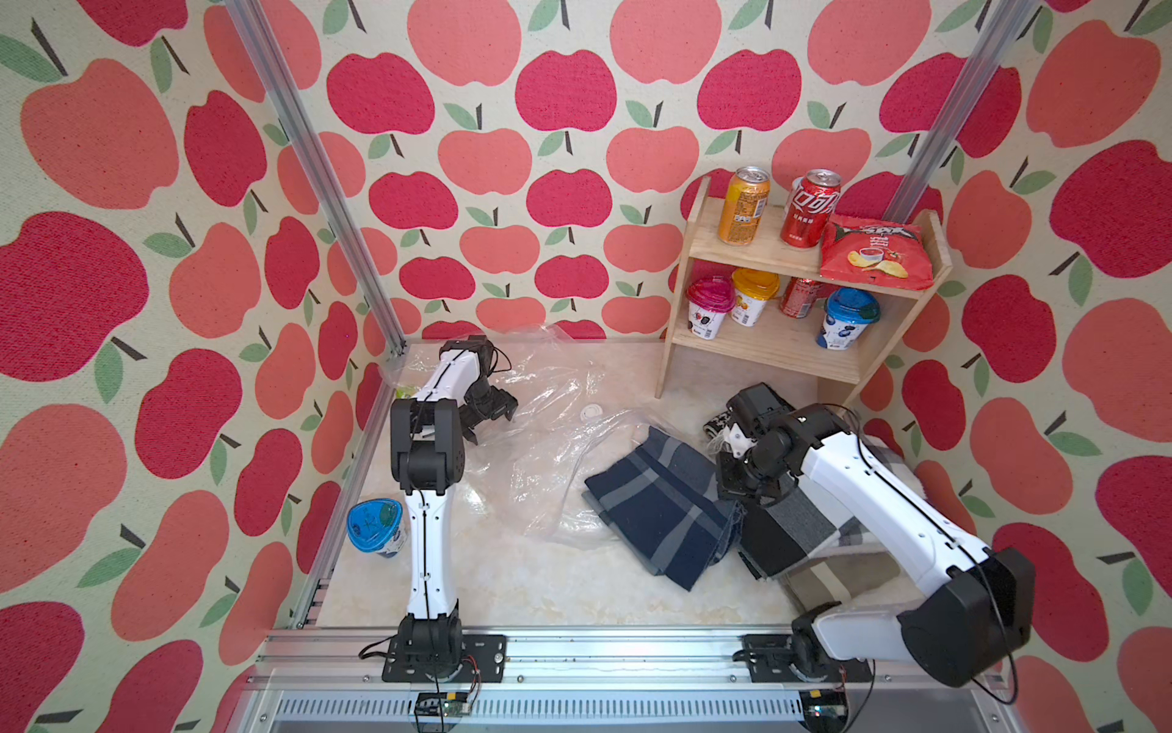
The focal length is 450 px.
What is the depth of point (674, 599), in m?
0.819
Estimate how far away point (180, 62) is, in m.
0.598
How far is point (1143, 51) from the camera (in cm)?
53.8
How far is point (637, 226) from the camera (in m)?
1.020
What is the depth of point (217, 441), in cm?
66.4
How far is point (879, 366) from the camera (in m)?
0.833
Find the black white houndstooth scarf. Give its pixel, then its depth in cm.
(783, 404), 105.0 cm
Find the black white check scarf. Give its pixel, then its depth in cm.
(779, 536), 81.0 cm
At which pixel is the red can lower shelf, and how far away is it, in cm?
(797, 300), 94.0 cm
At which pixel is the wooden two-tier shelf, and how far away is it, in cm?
(787, 346), 93.8 cm
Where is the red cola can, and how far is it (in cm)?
(812, 200), 70.9 cm
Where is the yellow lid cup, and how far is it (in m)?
(752, 288), 0.891 m
